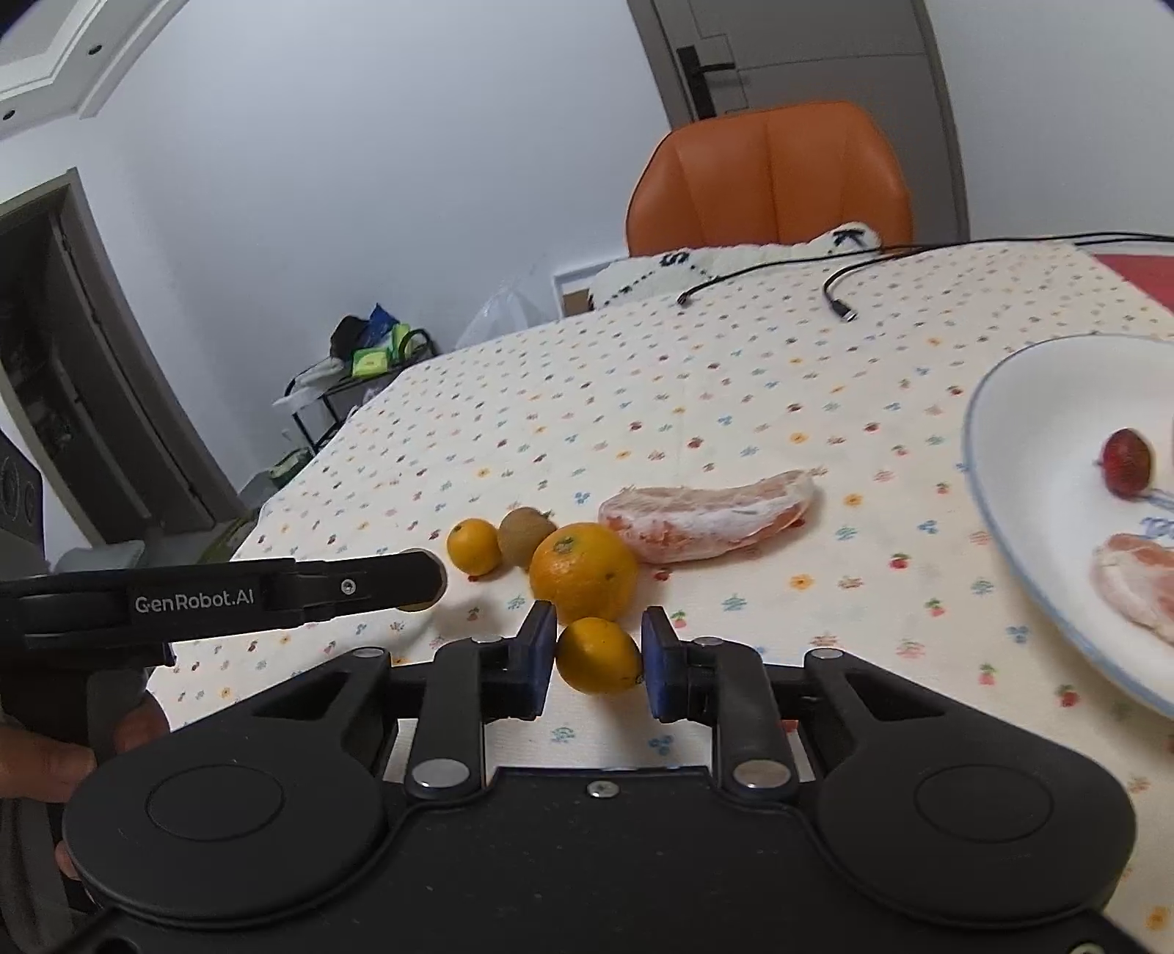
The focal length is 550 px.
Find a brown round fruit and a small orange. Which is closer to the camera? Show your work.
Brown round fruit: at (523, 528), depth ≈ 22.2 cm
Small orange: at (580, 568), depth ≈ 18.3 cm
Comparison: 18.3 < 22.2
Closer to the camera: small orange
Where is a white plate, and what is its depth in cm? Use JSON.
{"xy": [1045, 409], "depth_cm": 16.9}
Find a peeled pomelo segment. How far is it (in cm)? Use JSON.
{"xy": [666, 525], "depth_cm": 19.7}
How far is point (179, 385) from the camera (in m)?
2.162
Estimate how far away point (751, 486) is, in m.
0.215
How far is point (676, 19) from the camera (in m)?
1.119
